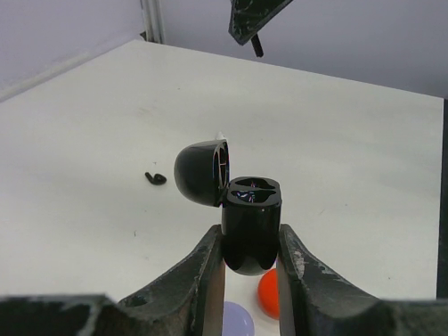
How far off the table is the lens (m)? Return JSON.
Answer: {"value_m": 0.288}
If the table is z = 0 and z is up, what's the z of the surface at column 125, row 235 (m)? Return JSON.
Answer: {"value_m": 0.000}
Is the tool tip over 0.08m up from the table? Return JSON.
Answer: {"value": true}
